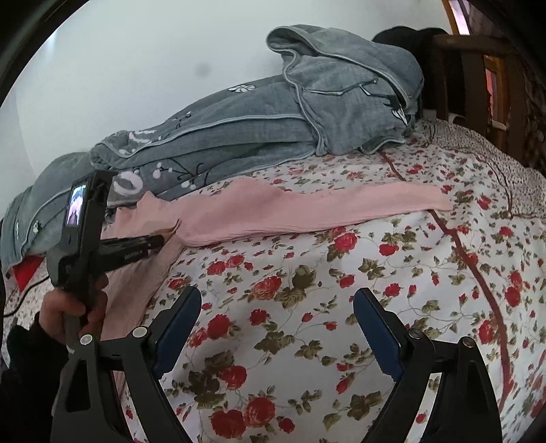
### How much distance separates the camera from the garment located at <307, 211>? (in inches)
approximately 10.6 inches

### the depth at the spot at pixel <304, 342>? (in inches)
approximately 5.0 inches

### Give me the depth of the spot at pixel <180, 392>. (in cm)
approximately 10.3 centimetres

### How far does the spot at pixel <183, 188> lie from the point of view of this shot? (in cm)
approximately 43.9 centimetres

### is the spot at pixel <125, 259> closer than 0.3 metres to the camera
yes

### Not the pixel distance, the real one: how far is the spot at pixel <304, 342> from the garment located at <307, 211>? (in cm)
approximately 17.5 centimetres

